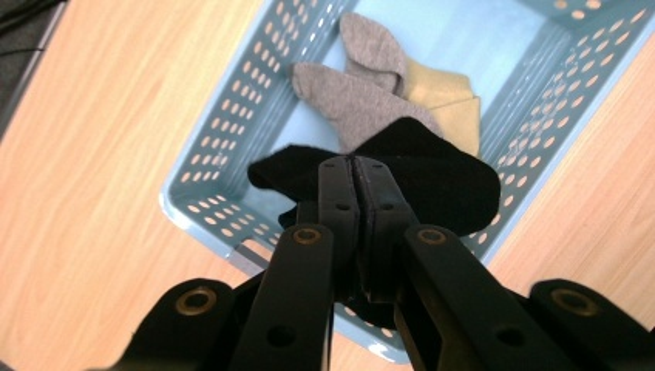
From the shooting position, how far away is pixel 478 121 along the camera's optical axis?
0.270 m

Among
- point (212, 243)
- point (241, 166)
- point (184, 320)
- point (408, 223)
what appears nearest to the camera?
point (184, 320)

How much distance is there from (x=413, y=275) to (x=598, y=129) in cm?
30.5

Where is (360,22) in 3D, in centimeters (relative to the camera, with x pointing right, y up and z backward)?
(2.7, 13.3, -27.2)

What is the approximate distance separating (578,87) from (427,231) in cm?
21.9

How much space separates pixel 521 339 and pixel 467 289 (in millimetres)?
11

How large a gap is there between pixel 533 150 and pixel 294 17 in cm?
19.8

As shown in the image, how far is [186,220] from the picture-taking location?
23.3cm

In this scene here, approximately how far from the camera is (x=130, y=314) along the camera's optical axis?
33.7cm

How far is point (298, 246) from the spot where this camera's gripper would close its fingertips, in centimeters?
4.4

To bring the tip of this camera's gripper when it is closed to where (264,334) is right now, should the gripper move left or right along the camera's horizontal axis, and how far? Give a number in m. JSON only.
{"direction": "left", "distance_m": 0.019}

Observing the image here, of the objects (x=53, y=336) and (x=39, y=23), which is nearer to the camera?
(x=53, y=336)

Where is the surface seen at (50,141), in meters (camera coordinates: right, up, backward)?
(-0.275, 0.044, -0.330)

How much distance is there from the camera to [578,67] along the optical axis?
0.781 ft

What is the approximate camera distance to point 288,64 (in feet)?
0.950

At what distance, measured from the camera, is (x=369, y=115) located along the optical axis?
0.848 feet

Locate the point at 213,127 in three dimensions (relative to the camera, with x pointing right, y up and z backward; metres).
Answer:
(-0.082, 0.042, -0.242)

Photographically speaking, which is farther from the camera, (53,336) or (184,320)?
(53,336)

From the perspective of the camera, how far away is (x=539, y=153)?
0.222 m

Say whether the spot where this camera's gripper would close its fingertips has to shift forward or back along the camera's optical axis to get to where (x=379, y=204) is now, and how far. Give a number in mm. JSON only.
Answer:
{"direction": "back", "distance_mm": 25}

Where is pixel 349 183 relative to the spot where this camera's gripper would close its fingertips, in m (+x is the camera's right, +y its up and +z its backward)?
(-0.003, 0.003, 0.011)

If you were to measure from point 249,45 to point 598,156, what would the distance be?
29.7 cm

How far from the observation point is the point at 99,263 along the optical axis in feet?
1.100

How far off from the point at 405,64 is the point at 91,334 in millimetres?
401

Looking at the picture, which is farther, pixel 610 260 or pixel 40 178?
pixel 40 178

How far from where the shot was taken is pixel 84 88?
321 millimetres

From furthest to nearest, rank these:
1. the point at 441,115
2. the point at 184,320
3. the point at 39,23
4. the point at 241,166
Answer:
the point at 39,23, the point at 241,166, the point at 441,115, the point at 184,320
